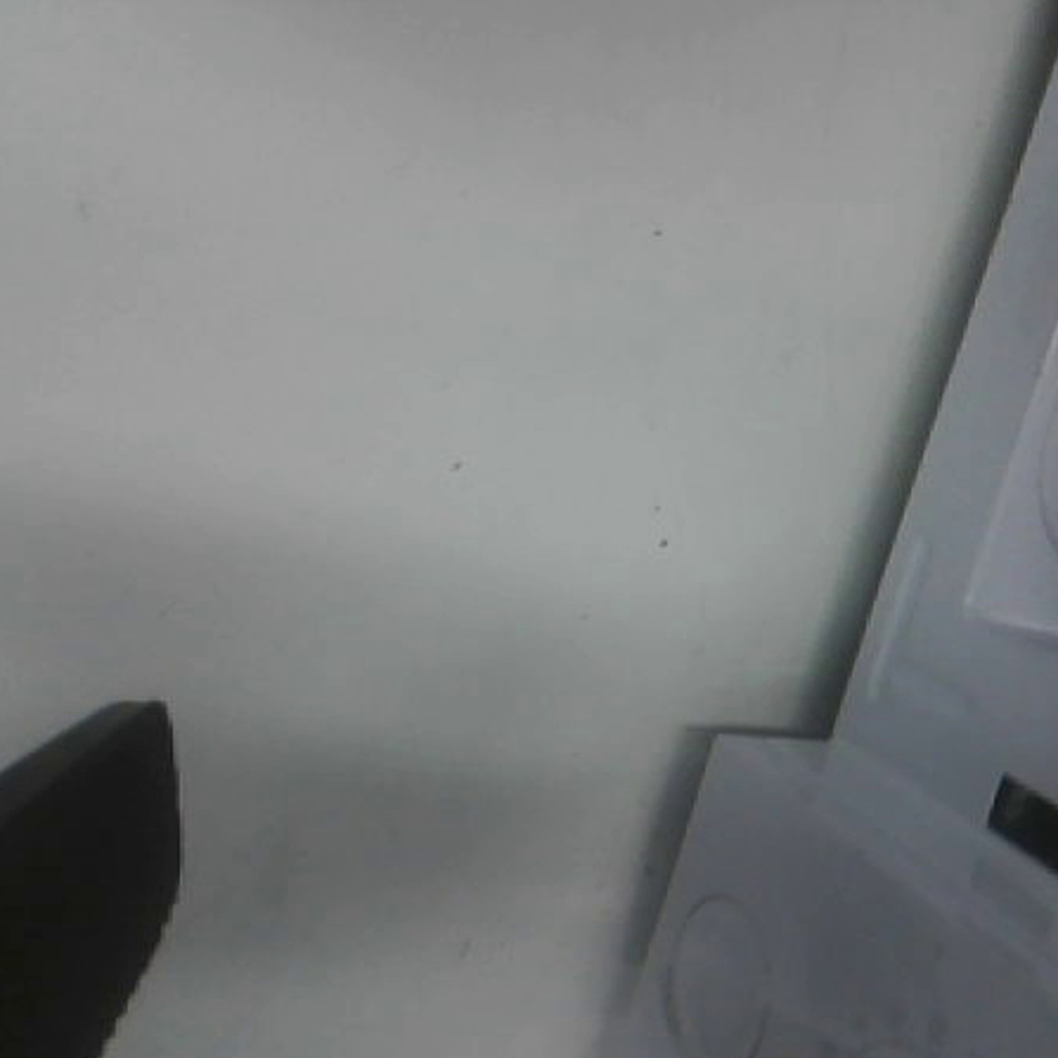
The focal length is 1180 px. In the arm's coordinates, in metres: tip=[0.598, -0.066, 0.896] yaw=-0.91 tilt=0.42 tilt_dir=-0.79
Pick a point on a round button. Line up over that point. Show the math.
Round button: at (715, 976)
Going straight down, the gripper lands at: (331, 428)
Error right in the image ~ 0.066 m
Error up in the image ~ -0.119 m
Image right, in the arm's axes = (cos(yaw), sin(yaw)) = (cos(-0.91), sin(-0.91)) = (0.614, -0.790)
Image up, in the arm's axes = (-sin(yaw), cos(yaw)) = (0.790, 0.614)
Move = error right * image right + error up * image up = 0.066 * (0.614, -0.790) + (-0.119) * (0.790, 0.614) = (-0.053, -0.125) m
Goal = tip + move = (0.598, -0.066) + (-0.053, -0.125) = (0.545, -0.191) m
Length of the move = sqrt((-0.053)**2 + (-0.125)**2) = 0.136 m
Already lined up (within 0.02 m)? 0.136 >= 0.02, so no
